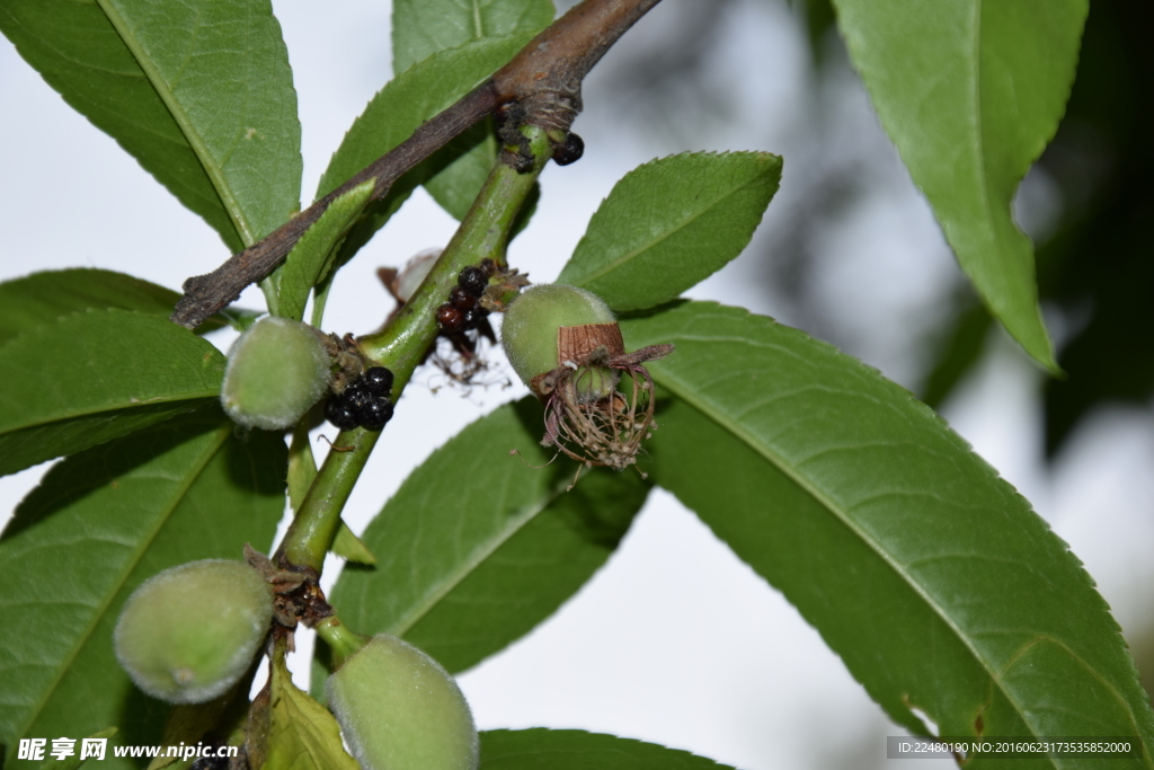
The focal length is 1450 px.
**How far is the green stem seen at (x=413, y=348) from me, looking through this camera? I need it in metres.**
0.158 m

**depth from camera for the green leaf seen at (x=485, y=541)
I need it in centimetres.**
19.2 cm

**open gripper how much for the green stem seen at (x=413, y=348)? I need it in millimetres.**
5 mm

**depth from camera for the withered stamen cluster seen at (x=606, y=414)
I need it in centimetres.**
17.2 cm

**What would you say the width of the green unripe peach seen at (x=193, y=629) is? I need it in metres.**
0.016 m

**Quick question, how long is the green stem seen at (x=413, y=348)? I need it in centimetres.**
5.4 cm

